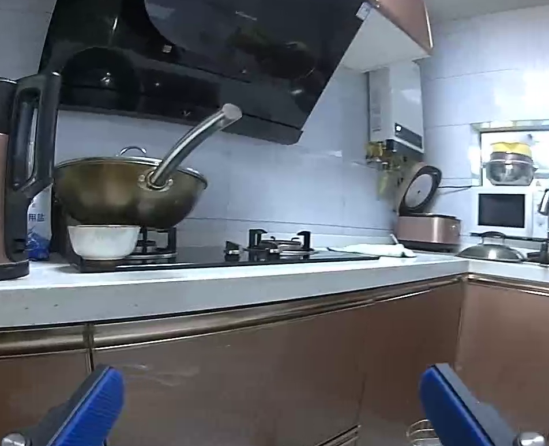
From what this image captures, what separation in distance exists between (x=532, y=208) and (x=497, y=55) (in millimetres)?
860

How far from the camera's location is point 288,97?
3.668 feet

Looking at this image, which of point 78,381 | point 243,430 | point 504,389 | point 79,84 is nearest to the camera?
point 78,381

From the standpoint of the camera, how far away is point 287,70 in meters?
1.01

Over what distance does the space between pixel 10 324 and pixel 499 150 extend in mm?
1874

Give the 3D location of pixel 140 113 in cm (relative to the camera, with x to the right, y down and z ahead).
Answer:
(-37.4, -31.6, 91.9)

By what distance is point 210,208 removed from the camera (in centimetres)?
112.3

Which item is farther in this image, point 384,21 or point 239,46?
point 384,21

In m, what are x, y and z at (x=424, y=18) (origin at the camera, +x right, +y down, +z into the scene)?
(0.648, -0.919, 1.268)

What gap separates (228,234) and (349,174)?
2.215 feet

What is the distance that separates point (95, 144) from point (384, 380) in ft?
3.25

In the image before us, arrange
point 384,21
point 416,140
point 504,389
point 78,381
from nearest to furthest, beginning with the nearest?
1. point 78,381
2. point 504,389
3. point 384,21
4. point 416,140

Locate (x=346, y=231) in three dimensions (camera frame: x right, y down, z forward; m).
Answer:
(0.319, 0.037, 1.546)

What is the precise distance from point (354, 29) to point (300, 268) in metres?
0.86

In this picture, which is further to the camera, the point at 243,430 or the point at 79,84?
the point at 79,84

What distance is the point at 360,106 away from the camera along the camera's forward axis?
160.9 centimetres

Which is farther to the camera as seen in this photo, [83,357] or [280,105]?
[280,105]

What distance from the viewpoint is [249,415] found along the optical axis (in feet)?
1.71

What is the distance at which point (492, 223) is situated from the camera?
1489 mm

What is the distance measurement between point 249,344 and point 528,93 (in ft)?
5.91

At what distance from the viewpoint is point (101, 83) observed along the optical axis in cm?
79.7

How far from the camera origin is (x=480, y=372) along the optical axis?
1.02 m

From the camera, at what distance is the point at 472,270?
3.573 feet
